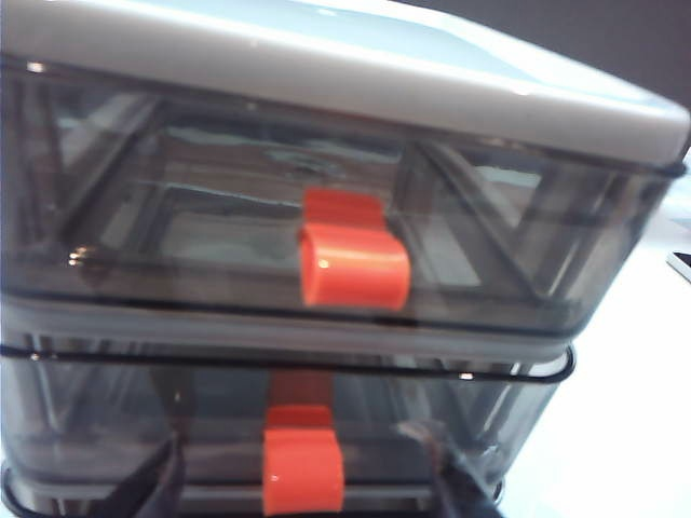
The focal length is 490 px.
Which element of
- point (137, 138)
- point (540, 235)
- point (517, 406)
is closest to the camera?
point (137, 138)

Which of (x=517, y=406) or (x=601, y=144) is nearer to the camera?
(x=601, y=144)

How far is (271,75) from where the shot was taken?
7.7 cm

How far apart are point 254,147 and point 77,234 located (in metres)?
0.034

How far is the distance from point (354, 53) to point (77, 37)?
0.134ft

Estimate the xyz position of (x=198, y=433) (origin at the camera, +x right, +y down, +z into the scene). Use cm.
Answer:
(-3.5, 3.9, 11.0)

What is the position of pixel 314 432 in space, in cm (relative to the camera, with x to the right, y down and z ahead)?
(-0.9, 3.8, 10.7)

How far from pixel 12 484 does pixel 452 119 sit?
4.99 inches

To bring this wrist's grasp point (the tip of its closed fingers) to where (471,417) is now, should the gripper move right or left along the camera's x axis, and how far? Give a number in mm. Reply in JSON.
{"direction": "right", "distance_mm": 39}

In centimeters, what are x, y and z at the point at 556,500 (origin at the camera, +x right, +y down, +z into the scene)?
(8.4, 10.0, 20.4)

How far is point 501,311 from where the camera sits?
109 mm

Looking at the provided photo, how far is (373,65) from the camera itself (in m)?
0.080

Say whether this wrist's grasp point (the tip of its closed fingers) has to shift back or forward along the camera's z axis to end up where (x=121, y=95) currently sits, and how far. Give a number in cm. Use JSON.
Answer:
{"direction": "back", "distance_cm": 1.9}

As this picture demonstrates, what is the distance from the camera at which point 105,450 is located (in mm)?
109

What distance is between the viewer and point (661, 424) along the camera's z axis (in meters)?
0.259

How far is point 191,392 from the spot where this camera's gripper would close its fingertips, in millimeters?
29

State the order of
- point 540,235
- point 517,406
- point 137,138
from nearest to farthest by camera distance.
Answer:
point 137,138, point 540,235, point 517,406

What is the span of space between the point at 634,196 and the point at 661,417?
0.220m

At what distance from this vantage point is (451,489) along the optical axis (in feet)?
0.269

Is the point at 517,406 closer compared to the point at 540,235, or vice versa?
the point at 540,235

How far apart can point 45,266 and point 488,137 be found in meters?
0.082

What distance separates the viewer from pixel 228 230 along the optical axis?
8.9cm

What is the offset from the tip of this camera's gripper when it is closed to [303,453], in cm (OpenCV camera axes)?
(-0.1, 0.2, 0.7)

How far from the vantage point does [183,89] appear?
7.6 cm

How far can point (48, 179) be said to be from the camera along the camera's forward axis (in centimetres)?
8.1

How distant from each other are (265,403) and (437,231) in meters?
0.053
